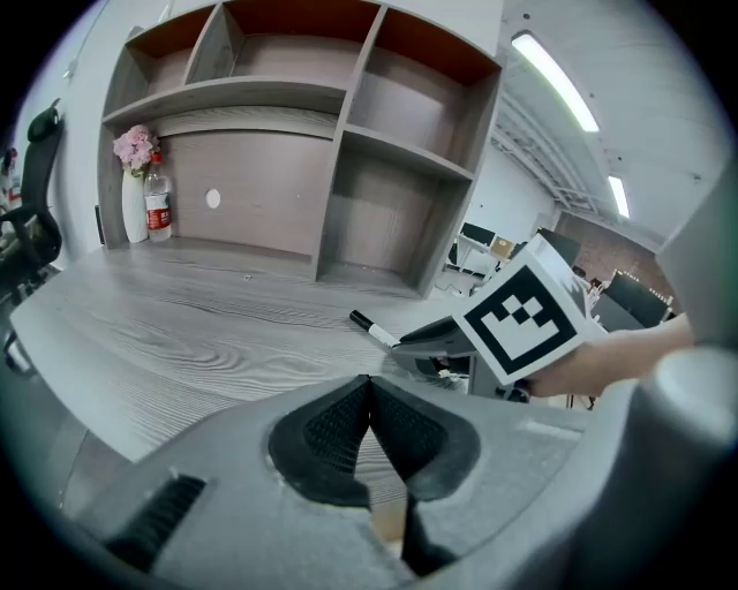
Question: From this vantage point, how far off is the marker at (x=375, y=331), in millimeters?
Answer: 245 millimeters or so.

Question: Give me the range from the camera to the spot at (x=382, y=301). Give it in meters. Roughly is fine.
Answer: The depth is 0.34 meters.

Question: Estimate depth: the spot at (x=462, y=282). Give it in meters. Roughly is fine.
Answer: Somewhere near 2.89 meters.

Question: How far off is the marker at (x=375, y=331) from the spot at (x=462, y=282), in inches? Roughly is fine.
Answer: The distance is about 124 inches.

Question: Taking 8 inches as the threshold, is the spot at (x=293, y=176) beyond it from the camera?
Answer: Yep.

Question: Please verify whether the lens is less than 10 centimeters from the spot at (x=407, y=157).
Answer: Nope.

